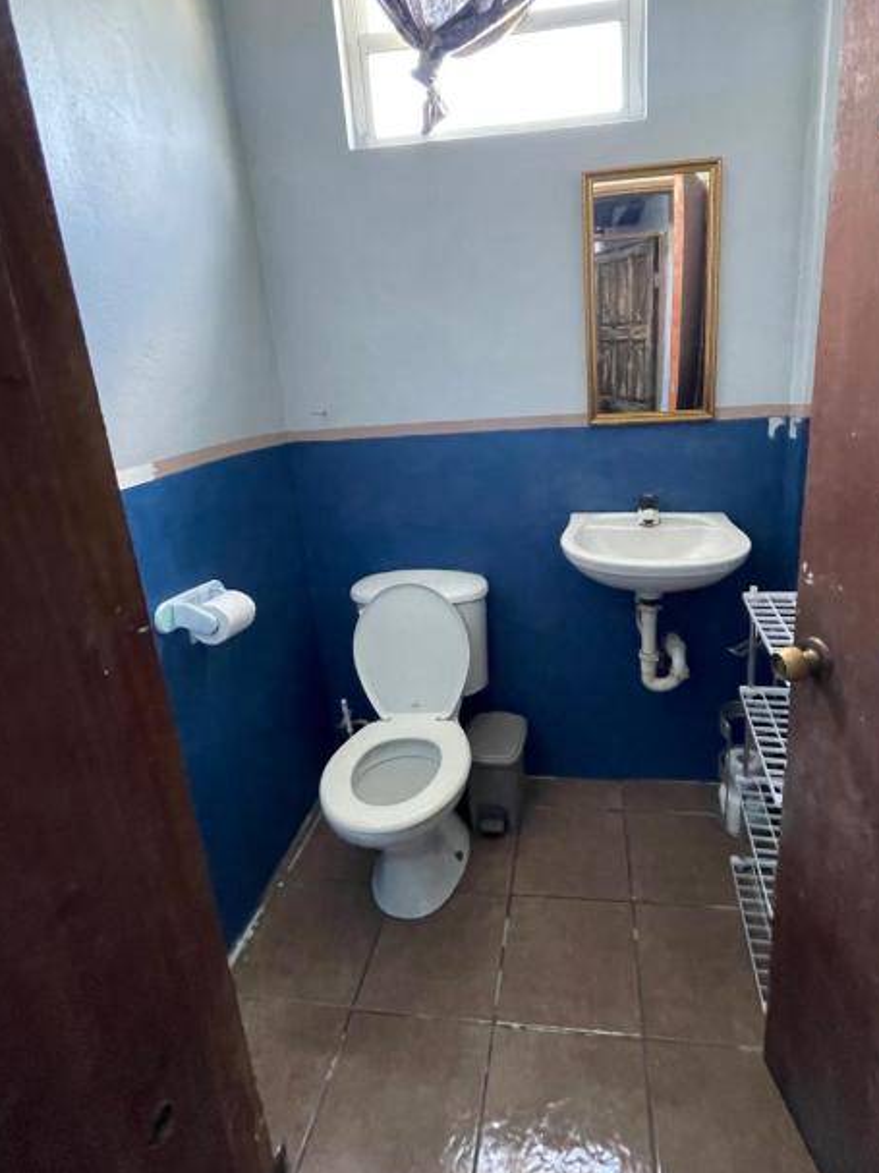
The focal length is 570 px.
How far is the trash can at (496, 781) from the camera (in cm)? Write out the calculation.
Edges: (496, 711), (496, 836)
True size ≈ 37.7 cm
Size in pixels = 836 − 711 = 125 px
Depth = focal length × true size ÷ size in pixels = 570 × 37.7 ÷ 125 = 171.9 cm
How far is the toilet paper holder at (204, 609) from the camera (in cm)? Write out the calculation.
Edges: (160, 635), (249, 595)
True size ≈ 21.4 cm
Size in pixels = √((249 − 160)² + (635 − 595)²) = 98 px
Depth = focal length × true size ÷ size in pixels = 570 × 21.4 ÷ 98 = 124.5 cm
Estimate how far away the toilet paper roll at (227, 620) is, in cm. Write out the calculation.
Edges: (195, 640), (255, 604)
True size ≈ 16.0 cm
Size in pixels = √((255 − 195)² + (640 − 604)²) = 70 px
Depth = focal length × true size ÷ size in pixels = 570 × 16.0 ÷ 70 = 130.3 cm
